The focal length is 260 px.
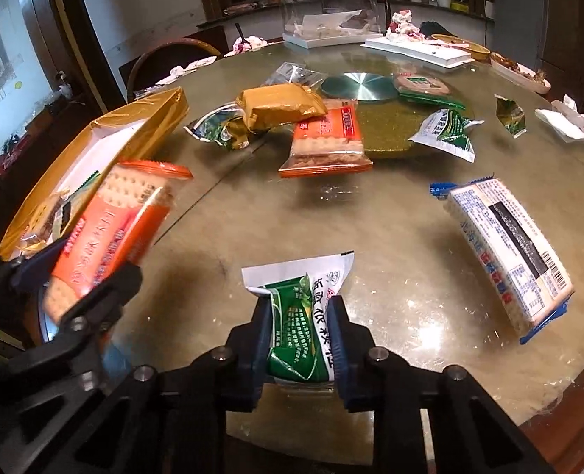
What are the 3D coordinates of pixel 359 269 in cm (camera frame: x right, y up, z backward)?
(4.9, -2.4, -18.5)

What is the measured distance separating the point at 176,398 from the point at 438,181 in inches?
10.25

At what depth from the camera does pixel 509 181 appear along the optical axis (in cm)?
20.8

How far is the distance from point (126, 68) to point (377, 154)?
1912mm

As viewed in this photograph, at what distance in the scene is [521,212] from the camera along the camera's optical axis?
4.99 inches

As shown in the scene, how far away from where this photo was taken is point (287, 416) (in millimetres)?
132

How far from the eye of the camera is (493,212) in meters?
0.13

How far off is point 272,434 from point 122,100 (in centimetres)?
189.0

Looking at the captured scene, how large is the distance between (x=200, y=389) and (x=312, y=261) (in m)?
0.09

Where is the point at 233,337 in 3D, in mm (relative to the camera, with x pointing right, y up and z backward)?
(-22, -37, -88)

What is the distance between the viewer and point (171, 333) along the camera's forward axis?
0.574 ft

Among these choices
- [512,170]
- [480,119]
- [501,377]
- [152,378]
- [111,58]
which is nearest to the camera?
[152,378]

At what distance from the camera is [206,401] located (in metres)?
0.06

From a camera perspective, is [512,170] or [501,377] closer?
[501,377]

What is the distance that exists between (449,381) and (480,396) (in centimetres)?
1.2

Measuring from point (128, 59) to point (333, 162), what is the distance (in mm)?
1900

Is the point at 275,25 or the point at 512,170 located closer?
the point at 512,170

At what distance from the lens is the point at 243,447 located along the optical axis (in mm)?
121

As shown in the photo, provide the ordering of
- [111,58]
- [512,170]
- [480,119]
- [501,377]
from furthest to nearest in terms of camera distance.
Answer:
1. [111,58]
2. [480,119]
3. [512,170]
4. [501,377]

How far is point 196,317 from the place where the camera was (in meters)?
0.18

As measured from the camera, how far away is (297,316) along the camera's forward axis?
108 mm

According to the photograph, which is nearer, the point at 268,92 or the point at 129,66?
the point at 268,92

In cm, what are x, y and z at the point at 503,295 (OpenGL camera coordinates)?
(12.4, -3.4, -11.3)
